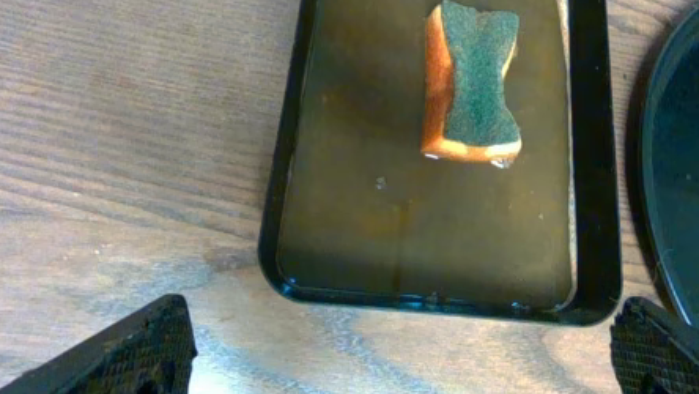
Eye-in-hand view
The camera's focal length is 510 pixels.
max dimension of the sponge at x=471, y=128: 91 mm
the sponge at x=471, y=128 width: 46 mm
